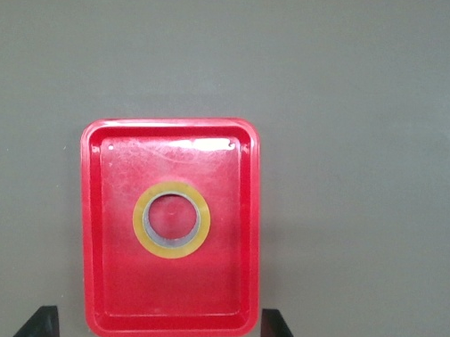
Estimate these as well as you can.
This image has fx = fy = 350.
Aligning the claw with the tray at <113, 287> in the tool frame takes 101mm left and 138mm down.
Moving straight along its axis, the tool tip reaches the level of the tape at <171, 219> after 381mm.
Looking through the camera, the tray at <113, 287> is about 550mm away.
